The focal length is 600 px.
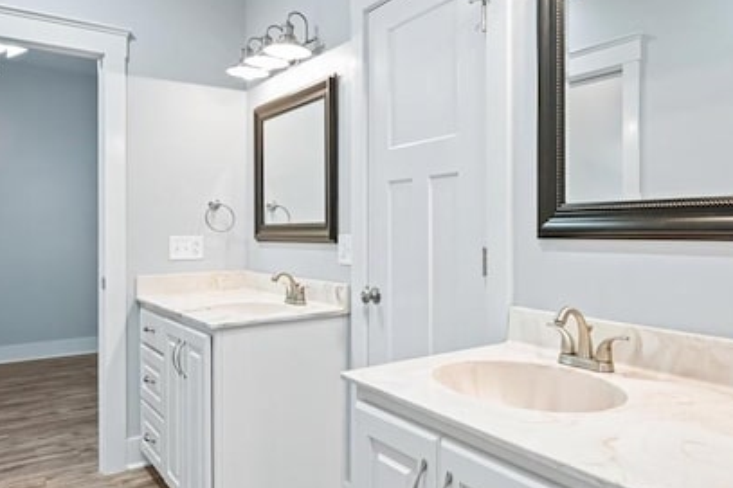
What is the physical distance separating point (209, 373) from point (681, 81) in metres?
1.80

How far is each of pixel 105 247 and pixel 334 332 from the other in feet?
4.54

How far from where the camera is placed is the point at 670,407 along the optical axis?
1056 millimetres

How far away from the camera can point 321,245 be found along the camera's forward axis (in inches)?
109

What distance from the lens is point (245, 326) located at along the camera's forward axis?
2270mm

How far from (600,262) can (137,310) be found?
8.13ft

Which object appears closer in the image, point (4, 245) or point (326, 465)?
point (326, 465)

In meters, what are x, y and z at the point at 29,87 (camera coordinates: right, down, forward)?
(-2.94, -1.39, 5.73)

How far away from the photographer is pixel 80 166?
598cm

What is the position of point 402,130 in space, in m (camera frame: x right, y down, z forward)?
(0.14, -0.42, 2.21)

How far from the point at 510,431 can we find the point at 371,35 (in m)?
1.81

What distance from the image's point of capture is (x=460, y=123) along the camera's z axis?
6.28 ft

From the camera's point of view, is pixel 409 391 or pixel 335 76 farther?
pixel 335 76

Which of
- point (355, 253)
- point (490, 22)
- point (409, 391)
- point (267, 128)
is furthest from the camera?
point (267, 128)

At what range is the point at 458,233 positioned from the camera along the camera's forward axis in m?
1.94

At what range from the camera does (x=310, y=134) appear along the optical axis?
282 centimetres

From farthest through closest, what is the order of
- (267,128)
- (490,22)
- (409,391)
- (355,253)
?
(267,128), (355,253), (490,22), (409,391)

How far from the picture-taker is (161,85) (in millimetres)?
3275

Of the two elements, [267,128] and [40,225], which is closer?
[267,128]

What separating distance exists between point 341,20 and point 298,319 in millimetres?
1285

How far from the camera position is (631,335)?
1355mm

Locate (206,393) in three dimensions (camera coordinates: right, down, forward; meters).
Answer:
(-0.57, 0.54, 2.28)

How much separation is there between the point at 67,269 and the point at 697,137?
5876 millimetres
